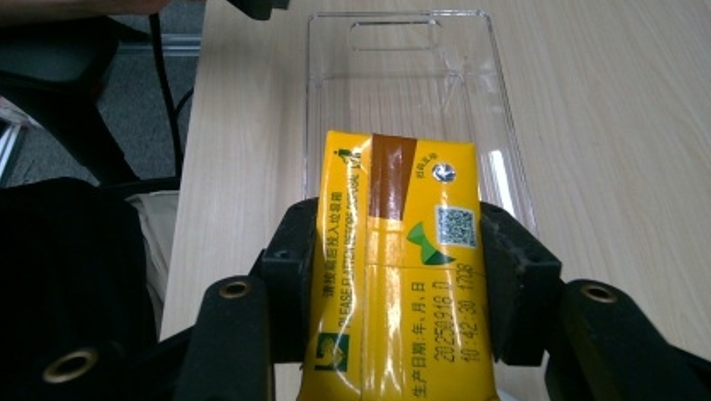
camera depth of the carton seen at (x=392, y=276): 7 centimetres
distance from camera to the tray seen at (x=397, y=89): 38 centimetres
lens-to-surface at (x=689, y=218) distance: 33 centimetres
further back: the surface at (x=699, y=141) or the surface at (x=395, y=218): the surface at (x=699, y=141)
